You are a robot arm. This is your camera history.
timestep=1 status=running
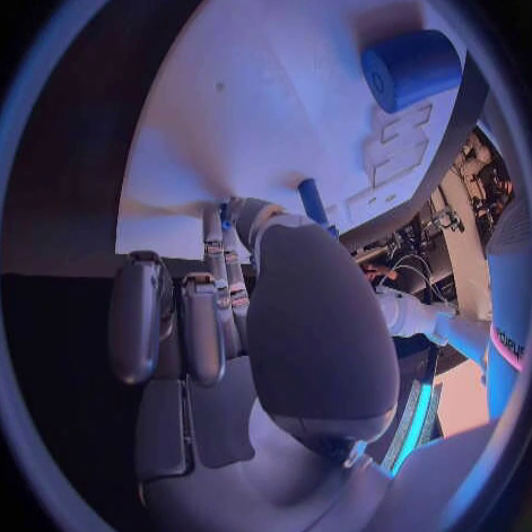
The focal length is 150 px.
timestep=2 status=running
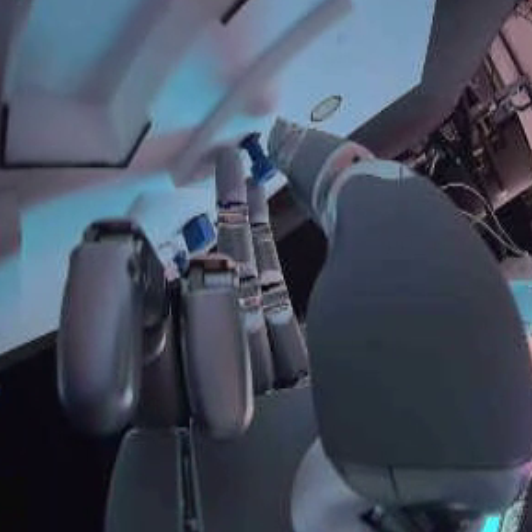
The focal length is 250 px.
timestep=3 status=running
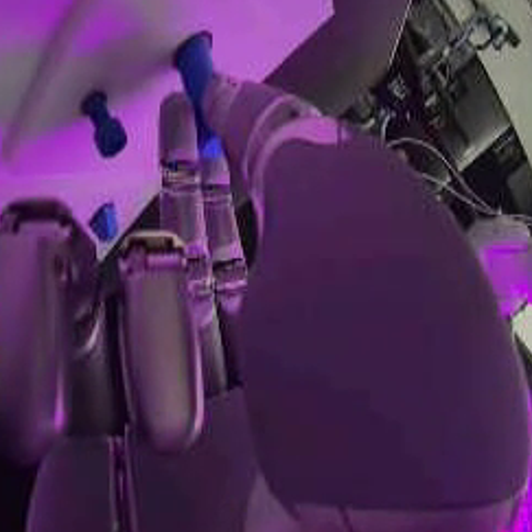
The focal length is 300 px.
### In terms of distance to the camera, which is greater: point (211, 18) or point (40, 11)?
point (211, 18)

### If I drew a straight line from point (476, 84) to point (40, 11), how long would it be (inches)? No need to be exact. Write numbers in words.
sixty-four inches

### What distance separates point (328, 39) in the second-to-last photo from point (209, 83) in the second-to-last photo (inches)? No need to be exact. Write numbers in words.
two inches

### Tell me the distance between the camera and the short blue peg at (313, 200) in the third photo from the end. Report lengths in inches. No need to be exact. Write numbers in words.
five inches

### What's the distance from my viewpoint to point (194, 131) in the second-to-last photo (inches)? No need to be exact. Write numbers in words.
four inches

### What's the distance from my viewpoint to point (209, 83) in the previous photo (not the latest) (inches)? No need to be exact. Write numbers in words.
three inches

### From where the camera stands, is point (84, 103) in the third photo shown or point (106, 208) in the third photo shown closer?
point (84, 103) in the third photo shown

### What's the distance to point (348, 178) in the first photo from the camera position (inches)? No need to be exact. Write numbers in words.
six inches

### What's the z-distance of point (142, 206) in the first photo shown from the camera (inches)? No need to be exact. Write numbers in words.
four inches

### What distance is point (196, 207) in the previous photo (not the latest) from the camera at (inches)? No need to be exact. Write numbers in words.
seven inches

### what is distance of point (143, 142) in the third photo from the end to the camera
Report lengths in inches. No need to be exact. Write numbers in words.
two inches

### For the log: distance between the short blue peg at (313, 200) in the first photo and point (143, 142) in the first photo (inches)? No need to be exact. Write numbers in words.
five inches

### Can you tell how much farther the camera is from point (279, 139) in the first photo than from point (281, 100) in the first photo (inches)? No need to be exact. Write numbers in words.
one inch

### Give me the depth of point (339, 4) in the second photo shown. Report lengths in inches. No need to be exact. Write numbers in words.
three inches

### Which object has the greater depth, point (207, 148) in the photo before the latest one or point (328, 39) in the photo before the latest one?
point (207, 148) in the photo before the latest one

